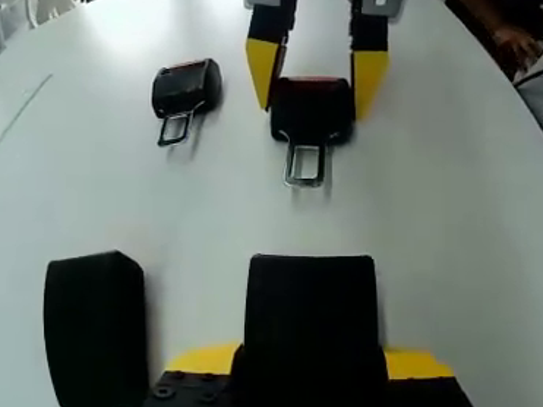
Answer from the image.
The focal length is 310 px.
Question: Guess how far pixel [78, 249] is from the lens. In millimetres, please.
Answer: About 156 millimeters

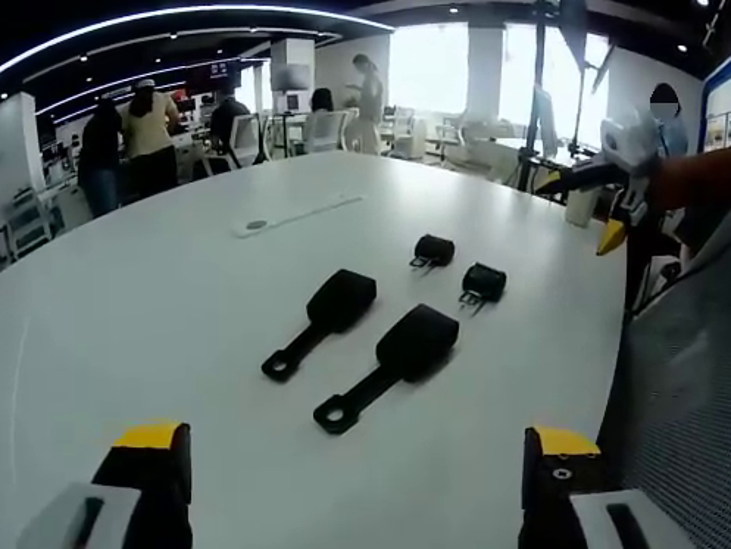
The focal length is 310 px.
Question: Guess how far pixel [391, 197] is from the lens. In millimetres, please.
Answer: About 682 millimeters

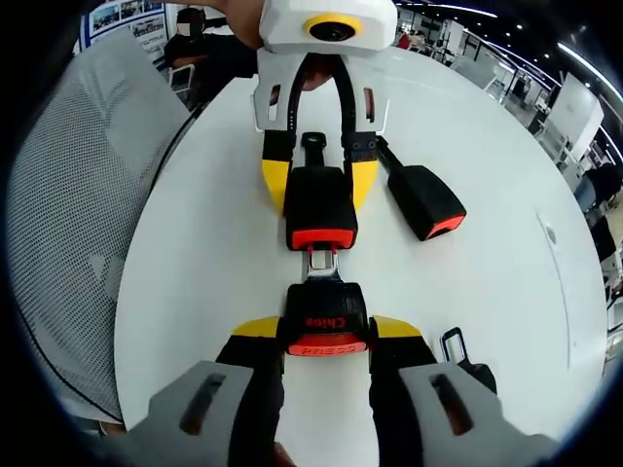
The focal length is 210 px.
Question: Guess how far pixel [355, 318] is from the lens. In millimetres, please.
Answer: About 112 millimeters

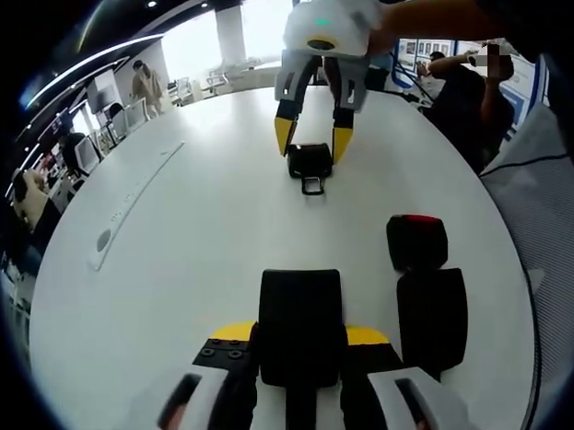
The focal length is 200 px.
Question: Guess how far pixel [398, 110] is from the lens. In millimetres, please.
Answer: About 390 millimeters

